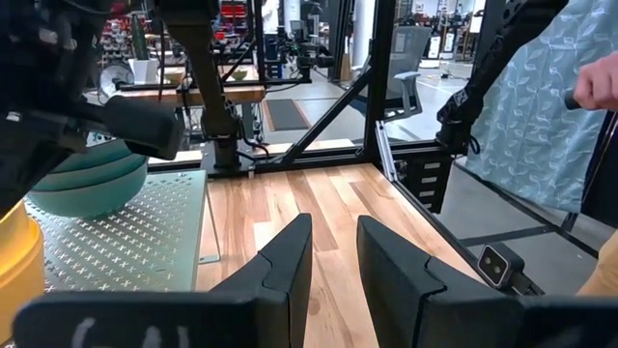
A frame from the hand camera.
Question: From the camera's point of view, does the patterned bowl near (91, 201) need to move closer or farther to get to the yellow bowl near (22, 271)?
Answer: Closer

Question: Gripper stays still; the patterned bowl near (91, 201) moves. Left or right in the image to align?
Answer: Right

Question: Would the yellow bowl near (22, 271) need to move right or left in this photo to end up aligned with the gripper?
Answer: Right

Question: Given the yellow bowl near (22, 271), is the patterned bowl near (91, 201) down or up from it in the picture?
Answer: Up

